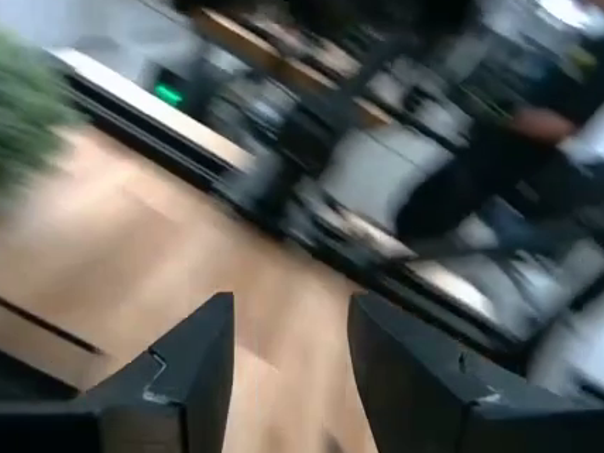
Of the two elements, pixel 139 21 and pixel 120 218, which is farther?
pixel 139 21

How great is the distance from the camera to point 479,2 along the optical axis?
10.94 inches

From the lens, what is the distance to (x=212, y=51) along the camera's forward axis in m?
1.573

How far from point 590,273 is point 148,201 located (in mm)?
494

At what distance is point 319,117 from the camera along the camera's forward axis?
1.663 feet

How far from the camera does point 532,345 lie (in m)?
0.567

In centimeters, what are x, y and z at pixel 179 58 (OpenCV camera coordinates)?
(-57.0, -78.0, 208.8)

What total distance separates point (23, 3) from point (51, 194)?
11.169 ft

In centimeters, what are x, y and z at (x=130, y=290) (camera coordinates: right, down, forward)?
(-14.8, 5.5, 38.1)

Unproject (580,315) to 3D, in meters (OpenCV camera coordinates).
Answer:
(0.312, 0.100, 0.540)

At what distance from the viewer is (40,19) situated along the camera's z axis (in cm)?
290.7

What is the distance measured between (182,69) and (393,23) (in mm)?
1887

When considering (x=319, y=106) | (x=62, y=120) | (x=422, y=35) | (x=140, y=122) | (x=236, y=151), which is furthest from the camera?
(x=236, y=151)

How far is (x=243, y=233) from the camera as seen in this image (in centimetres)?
54.4

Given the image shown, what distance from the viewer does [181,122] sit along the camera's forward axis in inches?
27.44

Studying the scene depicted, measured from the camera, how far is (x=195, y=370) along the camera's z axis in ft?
0.214

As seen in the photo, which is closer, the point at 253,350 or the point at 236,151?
the point at 253,350

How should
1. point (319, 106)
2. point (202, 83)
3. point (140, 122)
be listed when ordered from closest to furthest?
1. point (319, 106)
2. point (140, 122)
3. point (202, 83)

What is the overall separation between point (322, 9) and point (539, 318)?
45.7 centimetres

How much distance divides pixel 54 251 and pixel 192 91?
1.466 metres

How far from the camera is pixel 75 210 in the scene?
0.424 meters

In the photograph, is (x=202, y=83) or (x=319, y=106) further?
(x=202, y=83)

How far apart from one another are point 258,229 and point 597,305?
39.1cm
